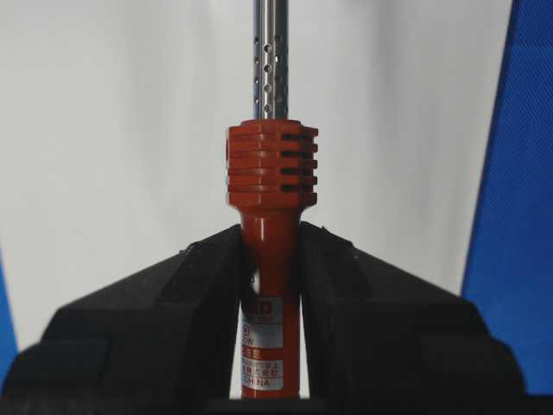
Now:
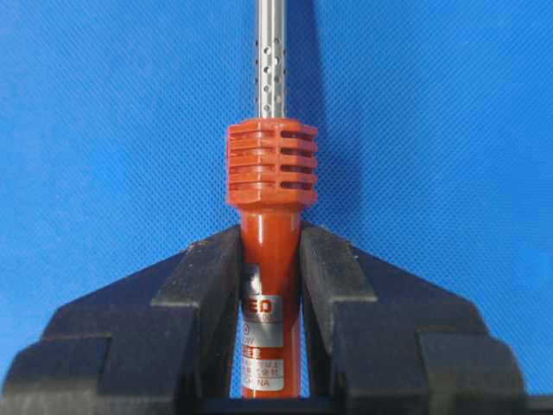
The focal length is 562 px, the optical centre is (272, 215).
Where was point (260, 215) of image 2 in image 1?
moved
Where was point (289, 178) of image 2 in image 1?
moved
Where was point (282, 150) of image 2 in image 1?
moved
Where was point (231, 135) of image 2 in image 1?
moved
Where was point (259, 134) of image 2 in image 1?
moved
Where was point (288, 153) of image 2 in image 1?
moved
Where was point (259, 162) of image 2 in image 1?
moved
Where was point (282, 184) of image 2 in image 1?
moved
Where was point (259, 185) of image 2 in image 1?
moved
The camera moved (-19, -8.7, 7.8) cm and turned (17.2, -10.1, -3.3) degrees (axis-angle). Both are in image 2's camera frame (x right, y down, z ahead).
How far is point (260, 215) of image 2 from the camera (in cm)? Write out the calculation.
Match in image 1: it moved, so can't triangulate
Estimated depth ≈ 14.7 cm
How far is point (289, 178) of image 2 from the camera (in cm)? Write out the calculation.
Match in image 1: it moved, so can't triangulate
Estimated depth ≈ 14.3 cm
